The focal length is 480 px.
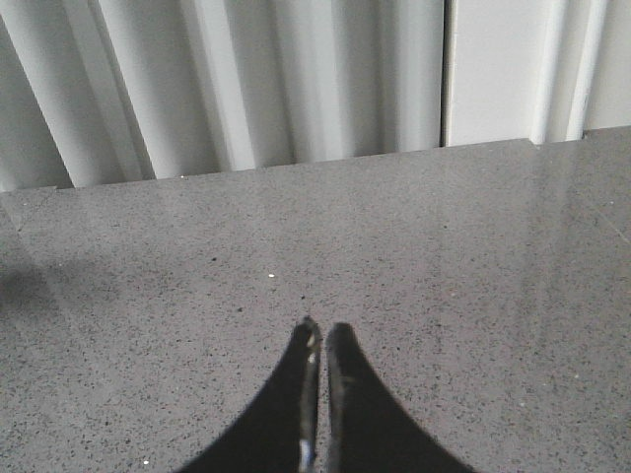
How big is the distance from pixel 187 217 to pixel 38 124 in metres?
0.270

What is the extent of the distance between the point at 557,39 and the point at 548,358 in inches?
16.34

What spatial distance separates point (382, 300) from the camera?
44.0cm

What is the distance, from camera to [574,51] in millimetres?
605

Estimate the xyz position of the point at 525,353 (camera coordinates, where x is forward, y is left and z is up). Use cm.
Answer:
(37.5, -15.9, -9.8)

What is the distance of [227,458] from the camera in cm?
6.4

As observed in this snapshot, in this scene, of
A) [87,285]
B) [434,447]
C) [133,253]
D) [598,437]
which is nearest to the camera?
[434,447]

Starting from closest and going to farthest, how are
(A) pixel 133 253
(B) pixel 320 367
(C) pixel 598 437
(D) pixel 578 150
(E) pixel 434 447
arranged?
1. (E) pixel 434 447
2. (B) pixel 320 367
3. (C) pixel 598 437
4. (A) pixel 133 253
5. (D) pixel 578 150

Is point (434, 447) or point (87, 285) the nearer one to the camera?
point (434, 447)

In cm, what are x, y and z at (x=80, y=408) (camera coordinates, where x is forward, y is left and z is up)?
(37.6, 18.4, -14.1)

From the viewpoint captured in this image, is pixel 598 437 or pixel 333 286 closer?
pixel 598 437

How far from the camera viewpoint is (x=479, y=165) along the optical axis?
0.628m

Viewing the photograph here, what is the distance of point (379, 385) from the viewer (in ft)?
0.283

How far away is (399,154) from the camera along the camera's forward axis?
68.0 centimetres

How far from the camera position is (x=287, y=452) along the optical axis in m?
0.066

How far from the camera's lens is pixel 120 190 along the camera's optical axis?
0.676m

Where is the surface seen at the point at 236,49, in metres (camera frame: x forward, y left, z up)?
(0.612, 0.105, 0.223)

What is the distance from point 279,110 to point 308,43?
0.100m

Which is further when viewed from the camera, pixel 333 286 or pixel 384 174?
pixel 384 174

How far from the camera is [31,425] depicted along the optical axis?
36.8 cm

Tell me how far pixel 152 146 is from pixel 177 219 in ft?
0.499

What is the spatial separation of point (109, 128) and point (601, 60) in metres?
0.663

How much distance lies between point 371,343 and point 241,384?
109 millimetres
